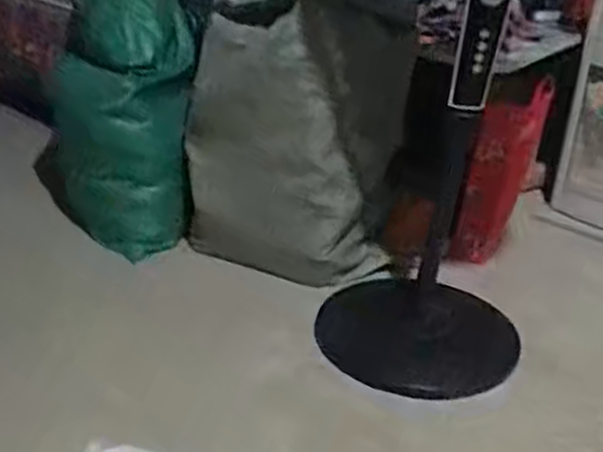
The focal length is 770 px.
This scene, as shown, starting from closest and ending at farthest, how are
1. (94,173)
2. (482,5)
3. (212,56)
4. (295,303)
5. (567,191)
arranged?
1. (482,5)
2. (295,303)
3. (212,56)
4. (94,173)
5. (567,191)

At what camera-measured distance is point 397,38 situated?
1.62 meters

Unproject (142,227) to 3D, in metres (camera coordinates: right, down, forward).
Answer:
(-0.425, 0.005, 2.037)

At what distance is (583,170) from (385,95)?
0.73 m

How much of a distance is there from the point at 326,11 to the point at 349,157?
30.9 cm

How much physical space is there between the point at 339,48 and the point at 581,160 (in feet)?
3.10

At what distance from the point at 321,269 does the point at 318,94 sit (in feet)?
1.22

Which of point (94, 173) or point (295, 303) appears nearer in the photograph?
point (295, 303)

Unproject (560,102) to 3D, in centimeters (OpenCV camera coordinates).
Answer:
(74.0, -35.3, 221.3)

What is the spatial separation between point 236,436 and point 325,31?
2.435 feet

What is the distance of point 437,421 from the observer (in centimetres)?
130.8

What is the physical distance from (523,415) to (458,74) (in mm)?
587

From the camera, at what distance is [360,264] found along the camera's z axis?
1.72 meters

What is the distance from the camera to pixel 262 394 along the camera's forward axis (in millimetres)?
1266

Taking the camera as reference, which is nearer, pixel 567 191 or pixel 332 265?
pixel 332 265

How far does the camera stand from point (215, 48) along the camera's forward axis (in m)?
1.71

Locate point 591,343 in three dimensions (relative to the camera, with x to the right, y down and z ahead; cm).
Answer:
(58.4, 23.7, 156.1)

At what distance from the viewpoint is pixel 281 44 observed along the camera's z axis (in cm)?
145.9

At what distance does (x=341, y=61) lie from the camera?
1.46 metres

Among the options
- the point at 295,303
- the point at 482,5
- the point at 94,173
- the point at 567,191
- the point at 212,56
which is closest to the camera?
the point at 482,5

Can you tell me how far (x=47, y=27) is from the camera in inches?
90.12

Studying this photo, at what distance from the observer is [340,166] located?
5.124 ft
